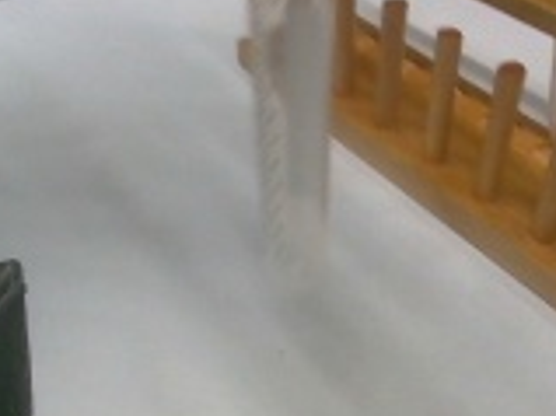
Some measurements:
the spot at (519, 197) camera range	31 centimeters
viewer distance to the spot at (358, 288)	29 centimeters
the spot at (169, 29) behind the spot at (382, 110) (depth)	11 centimeters
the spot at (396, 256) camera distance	30 centimeters
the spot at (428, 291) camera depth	29 centimeters
